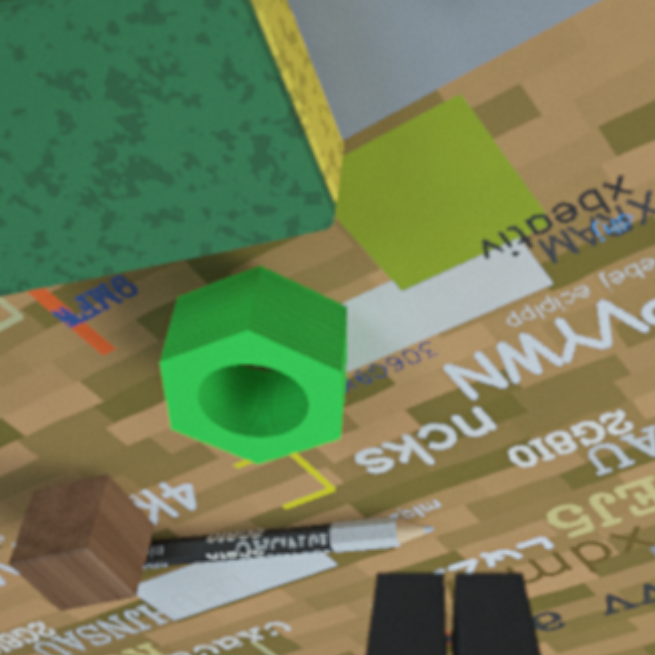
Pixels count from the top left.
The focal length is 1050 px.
the block at (83,543) side-to-side offset relative to the gripper ... Left: 8.4cm
sideways offset of the sponge at (67,105) from fingertips ... Left: 6.0cm
claw tip to the nut at (246,394) distance ... 13.7cm
fingertip-to-pencil at (282,541) lateral offset ... Left: 3.5cm
